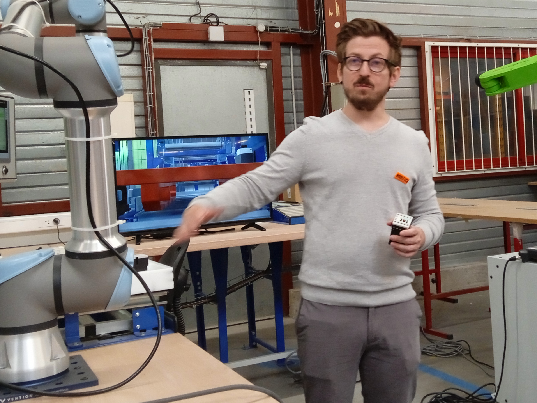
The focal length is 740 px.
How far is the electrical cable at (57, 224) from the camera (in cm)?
390.2
